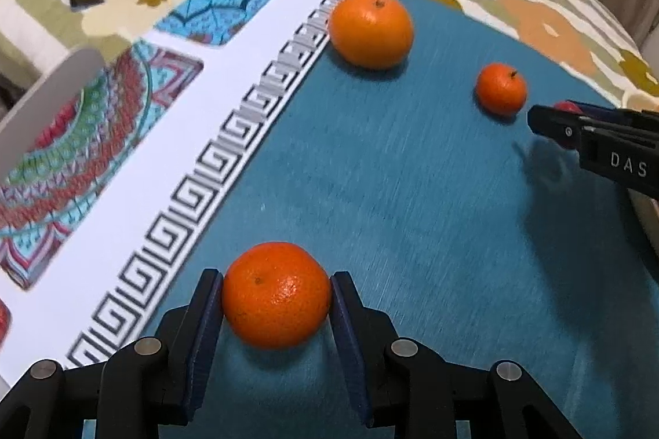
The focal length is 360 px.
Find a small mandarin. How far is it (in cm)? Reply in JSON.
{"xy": [277, 303], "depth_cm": 10.1}
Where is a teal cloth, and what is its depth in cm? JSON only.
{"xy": [395, 205], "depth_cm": 18.2}
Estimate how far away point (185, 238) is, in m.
0.172
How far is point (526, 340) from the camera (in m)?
0.144
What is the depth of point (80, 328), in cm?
14.6
